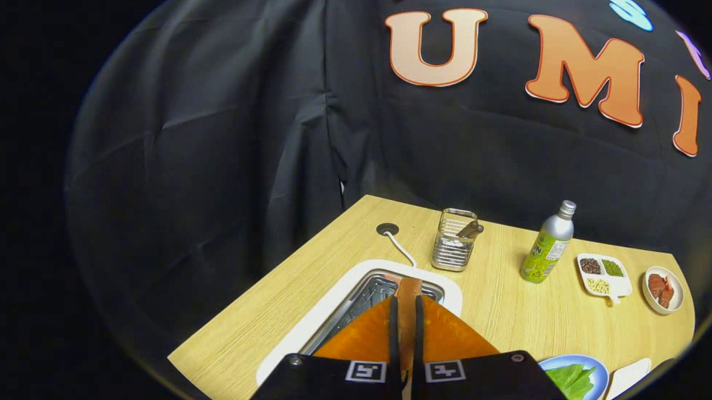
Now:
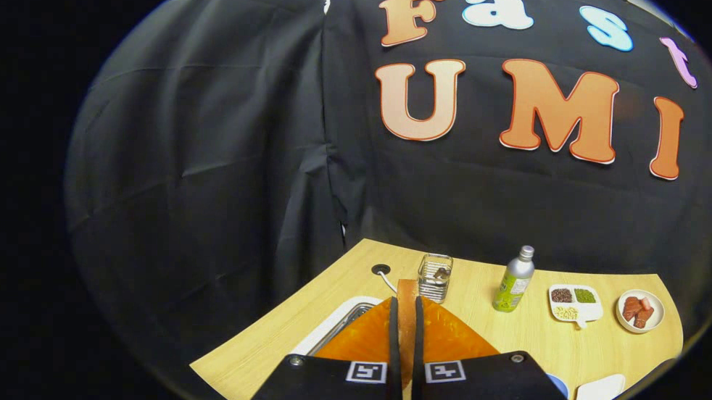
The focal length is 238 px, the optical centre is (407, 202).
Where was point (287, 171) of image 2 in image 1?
[281, 121]
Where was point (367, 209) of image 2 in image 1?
[369, 164]
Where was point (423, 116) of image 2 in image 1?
[439, 61]
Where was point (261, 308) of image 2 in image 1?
[250, 279]
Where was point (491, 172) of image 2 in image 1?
[514, 123]
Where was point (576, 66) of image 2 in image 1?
[602, 31]
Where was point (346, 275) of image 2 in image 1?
[347, 236]
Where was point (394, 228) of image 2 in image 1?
[399, 186]
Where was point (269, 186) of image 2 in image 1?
[260, 138]
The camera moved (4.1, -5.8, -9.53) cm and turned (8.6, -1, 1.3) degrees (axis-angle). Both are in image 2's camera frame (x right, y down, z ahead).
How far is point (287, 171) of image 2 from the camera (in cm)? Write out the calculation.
Same point in image 1: (281, 121)
Lens distortion: too large to triangulate
Estimated depth ≈ 78.8 cm
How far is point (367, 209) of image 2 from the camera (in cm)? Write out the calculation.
Same point in image 1: (369, 164)
Lens distortion: small
With the camera's turn undone = (369, 164) rotated by (-8.6, 1, -1.3) degrees = (373, 201)
Shift in y = 201 - 209 = -8 px, too small to triangulate
Estimated depth ≈ 104.0 cm
